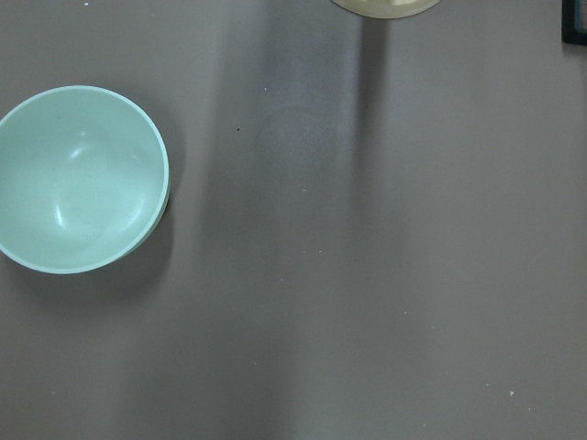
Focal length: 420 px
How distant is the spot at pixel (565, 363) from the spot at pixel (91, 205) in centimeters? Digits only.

39.8

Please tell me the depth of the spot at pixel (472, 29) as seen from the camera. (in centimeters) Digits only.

38.3

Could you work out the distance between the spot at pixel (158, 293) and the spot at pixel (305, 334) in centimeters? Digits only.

12.1

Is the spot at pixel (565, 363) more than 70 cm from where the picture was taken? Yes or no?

no

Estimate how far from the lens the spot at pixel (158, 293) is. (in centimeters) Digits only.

33.7

